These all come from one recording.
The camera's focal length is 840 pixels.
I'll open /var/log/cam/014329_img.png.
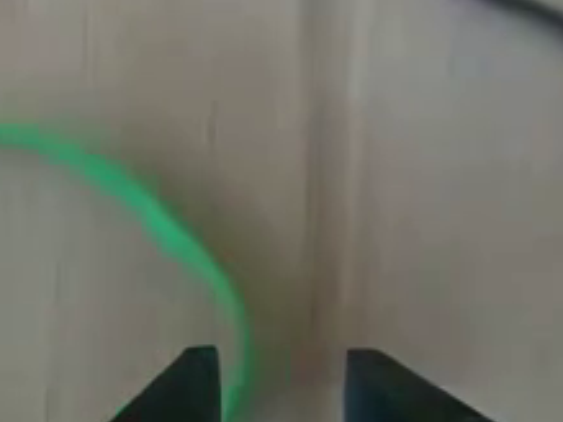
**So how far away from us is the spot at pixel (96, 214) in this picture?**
10.8 centimeters

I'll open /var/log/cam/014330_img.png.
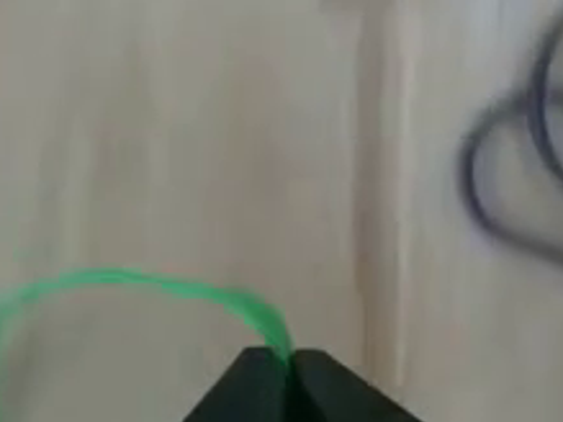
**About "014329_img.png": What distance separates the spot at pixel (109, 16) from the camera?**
10.6 centimeters

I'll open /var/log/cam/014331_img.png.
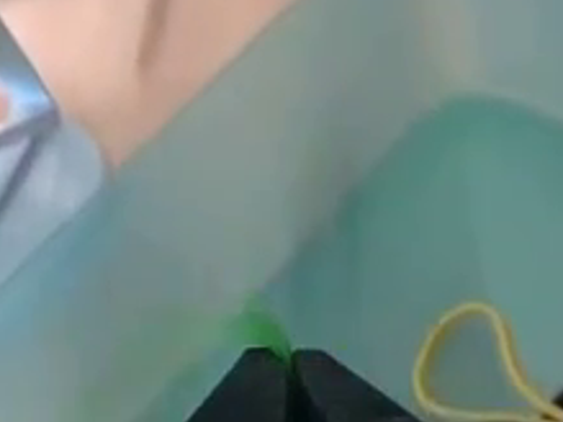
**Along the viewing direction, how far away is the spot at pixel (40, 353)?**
27.1 centimeters

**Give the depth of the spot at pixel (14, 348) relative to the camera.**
27.6 centimeters

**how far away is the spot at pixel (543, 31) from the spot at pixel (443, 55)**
3.4 centimeters

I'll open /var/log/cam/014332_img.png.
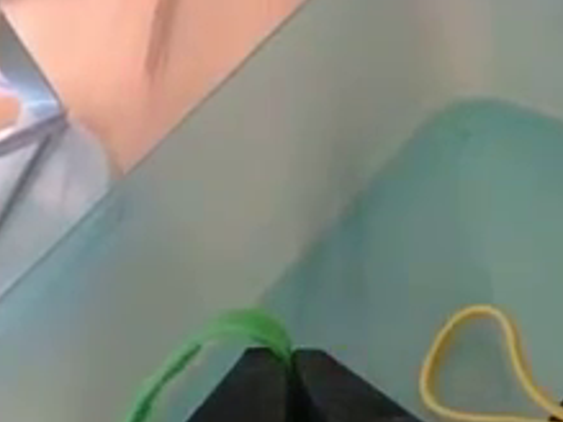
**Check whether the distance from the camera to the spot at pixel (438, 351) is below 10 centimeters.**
no

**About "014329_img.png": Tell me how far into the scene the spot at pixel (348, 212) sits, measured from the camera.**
11.2 centimeters

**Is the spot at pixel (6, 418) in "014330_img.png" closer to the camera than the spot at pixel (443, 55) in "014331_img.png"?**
yes

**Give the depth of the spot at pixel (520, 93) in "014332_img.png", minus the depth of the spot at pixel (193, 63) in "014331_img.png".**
-7.0 centimeters

